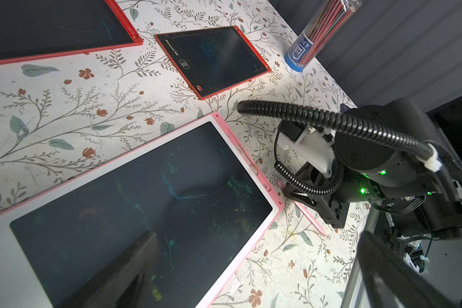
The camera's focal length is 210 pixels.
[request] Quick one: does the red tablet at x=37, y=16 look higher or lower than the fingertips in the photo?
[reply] Higher.
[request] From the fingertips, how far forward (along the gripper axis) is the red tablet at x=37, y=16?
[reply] 24.9 centimeters.
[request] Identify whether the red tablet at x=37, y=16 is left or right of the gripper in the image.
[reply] Left.
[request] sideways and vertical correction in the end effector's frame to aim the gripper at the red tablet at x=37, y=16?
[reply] Left by 29.7 centimeters, then up by 8.5 centimeters.
